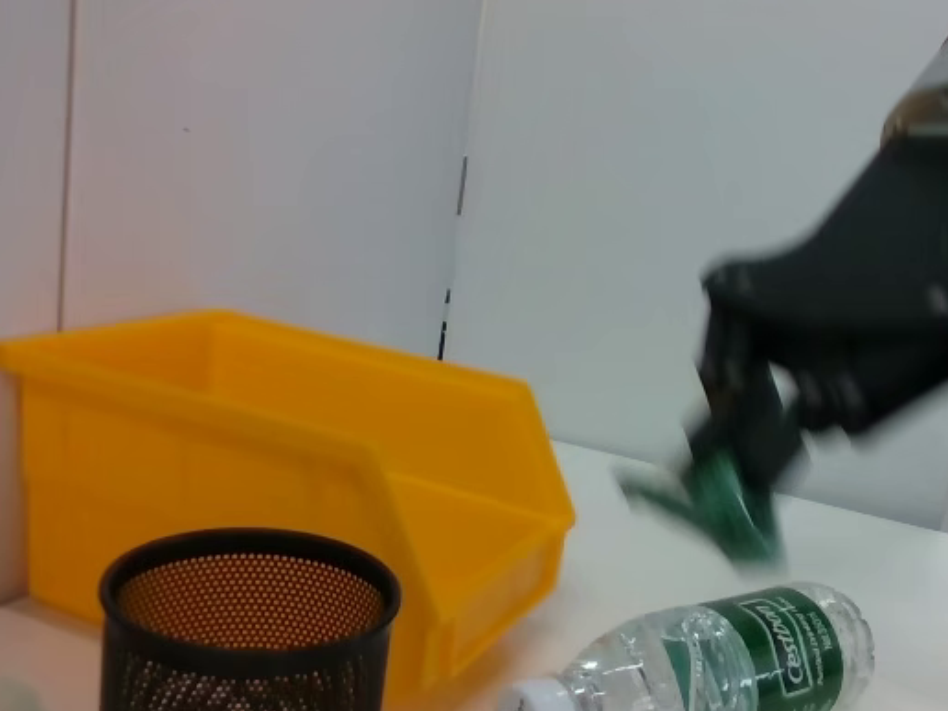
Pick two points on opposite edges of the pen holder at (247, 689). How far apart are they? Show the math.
Actual size ≈ 7.5 cm
Edge pixels: (101, 689), (380, 695)
Size in the image = √((380 - 101)² + (695 - 689)²) = 279 px
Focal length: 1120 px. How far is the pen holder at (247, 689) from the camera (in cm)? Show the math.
Distance = focal length · actual size / size in the image = 1120 · 7.5 / 279 = 30.1 cm
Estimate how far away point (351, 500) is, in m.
0.417
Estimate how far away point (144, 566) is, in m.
0.333
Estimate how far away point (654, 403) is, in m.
0.862
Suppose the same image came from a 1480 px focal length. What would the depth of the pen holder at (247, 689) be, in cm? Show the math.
Distance = focal length · actual size / size in the image = 1480 · 7.5 / 279 = 39.8 cm
